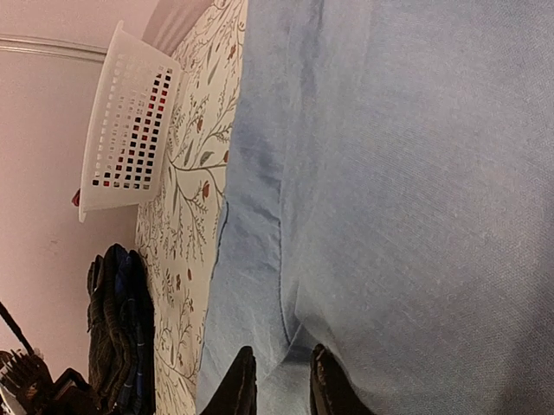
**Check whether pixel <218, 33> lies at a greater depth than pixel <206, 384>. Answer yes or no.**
Yes.

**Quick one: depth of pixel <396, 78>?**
About 3.6 inches.

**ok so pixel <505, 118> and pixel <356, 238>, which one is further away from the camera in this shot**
Pixel <356, 238>.

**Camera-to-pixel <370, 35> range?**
About 3.9 inches.

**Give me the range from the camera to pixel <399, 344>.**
About 3.2 inches.

